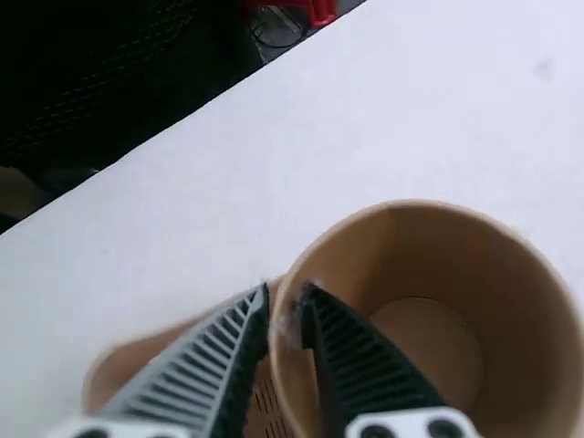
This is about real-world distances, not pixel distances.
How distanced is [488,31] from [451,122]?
0.095m

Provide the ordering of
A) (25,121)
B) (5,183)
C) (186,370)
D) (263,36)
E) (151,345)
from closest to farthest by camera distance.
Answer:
(186,370) → (151,345) → (25,121) → (5,183) → (263,36)

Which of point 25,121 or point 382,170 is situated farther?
point 25,121

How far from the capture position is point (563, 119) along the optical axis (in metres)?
0.307

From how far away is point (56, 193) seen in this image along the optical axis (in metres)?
0.715

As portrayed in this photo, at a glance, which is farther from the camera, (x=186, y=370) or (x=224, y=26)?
(x=224, y=26)

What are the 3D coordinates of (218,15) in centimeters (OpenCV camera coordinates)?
(-11.1, -30.6, 62.2)

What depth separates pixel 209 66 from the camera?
677 mm

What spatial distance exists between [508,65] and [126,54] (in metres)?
0.477

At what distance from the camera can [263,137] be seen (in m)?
0.349

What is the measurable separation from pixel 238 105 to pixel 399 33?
0.154 metres

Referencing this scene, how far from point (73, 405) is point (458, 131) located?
0.348 metres

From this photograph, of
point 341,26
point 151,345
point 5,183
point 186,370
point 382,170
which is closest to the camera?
point 186,370

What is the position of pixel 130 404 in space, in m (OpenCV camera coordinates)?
(-0.032, 0.036, 0.082)

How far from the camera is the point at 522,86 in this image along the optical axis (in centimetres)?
32.3

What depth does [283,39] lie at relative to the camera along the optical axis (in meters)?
1.314

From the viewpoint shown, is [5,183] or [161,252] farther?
[5,183]

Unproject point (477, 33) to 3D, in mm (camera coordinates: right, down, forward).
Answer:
(156, -157, 348)

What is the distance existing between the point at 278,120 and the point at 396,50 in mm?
118

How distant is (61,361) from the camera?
307 millimetres

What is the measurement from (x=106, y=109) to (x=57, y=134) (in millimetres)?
81

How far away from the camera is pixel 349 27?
375mm

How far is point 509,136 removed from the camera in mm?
310
